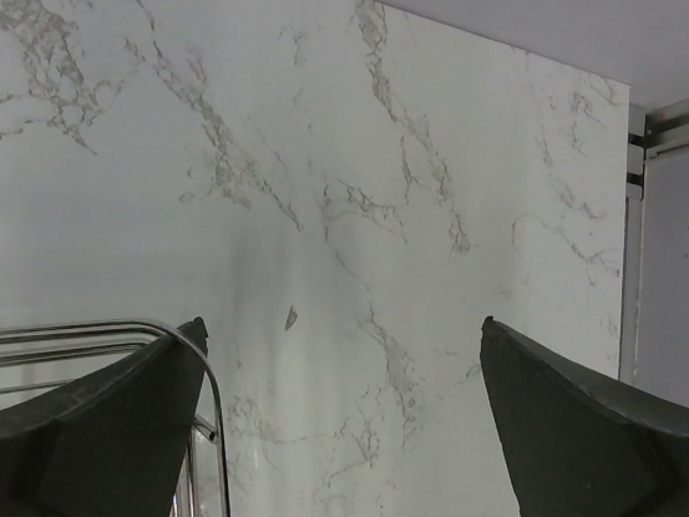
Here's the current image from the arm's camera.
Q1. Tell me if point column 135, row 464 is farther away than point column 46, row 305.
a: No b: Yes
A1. a

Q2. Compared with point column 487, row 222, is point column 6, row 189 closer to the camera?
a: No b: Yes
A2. b

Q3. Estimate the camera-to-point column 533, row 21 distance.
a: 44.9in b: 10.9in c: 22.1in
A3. b

